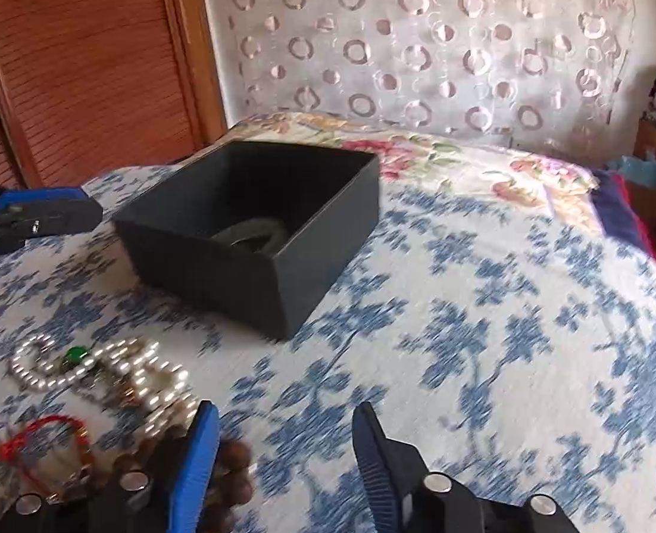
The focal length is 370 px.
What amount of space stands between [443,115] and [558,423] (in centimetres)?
201.8

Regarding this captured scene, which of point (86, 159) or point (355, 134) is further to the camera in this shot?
point (355, 134)

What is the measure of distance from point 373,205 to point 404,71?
6.185 feet

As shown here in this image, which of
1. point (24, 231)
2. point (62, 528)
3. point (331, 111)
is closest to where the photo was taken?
point (62, 528)

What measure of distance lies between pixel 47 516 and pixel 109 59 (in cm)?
122.1

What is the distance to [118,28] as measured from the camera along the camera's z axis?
0.836 metres

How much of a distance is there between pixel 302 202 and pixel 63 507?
0.810 ft

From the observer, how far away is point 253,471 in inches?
5.17

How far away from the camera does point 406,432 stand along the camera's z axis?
0.144 metres

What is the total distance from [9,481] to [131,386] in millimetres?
96

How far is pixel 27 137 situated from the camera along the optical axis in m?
0.660

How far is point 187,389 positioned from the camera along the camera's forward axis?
0.164 metres

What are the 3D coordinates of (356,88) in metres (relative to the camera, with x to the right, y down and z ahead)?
(0.186, -1.023, 1.925)

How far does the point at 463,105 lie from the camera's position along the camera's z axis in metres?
1.776

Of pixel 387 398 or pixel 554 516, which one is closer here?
pixel 554 516

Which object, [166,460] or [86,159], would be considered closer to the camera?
[166,460]

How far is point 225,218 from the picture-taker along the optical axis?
0.290m

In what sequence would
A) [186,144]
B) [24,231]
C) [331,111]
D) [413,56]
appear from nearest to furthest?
[24,231] → [186,144] → [413,56] → [331,111]

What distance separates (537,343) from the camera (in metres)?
0.178

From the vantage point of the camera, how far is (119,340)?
0.192 m

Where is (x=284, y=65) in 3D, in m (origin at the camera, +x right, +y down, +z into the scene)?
(-0.224, -1.219, 1.965)

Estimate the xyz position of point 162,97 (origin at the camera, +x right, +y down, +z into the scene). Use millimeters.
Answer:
(-554, -619, 1106)

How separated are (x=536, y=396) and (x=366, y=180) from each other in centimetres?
15.4
